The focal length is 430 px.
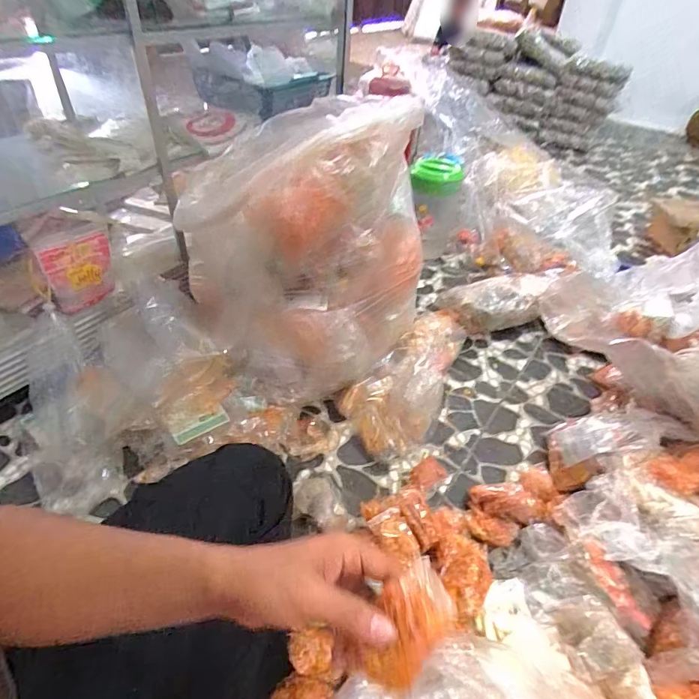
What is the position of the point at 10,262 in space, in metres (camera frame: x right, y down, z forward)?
(-0.581, -0.148, 0.744)

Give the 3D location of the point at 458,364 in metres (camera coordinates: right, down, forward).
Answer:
(0.259, 0.035, 1.029)

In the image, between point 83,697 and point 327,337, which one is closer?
point 83,697

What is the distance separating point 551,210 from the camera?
1233 mm

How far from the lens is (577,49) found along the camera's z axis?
2121 millimetres

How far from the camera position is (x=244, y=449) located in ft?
2.104

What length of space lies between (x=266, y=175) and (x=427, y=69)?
129.3cm

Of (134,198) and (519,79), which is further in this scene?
(519,79)

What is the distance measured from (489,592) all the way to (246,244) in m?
0.654

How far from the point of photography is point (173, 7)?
29.37 inches

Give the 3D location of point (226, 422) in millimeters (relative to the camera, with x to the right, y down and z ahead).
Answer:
(-216, 128, 761)

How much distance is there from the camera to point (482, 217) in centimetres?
132.9

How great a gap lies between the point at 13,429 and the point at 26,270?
289mm

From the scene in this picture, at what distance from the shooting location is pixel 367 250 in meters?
0.726

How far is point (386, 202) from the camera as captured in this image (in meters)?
0.725

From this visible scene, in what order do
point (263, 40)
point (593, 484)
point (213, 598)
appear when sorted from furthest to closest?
1. point (263, 40)
2. point (593, 484)
3. point (213, 598)

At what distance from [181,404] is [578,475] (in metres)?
0.691

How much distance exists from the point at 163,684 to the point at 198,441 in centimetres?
35.5

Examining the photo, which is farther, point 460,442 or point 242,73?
point 242,73

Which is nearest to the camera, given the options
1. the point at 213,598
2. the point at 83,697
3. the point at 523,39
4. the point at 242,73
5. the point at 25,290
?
the point at 213,598

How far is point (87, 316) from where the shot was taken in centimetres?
85.4

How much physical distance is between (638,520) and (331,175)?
0.669 m

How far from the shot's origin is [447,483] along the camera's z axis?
0.782 metres
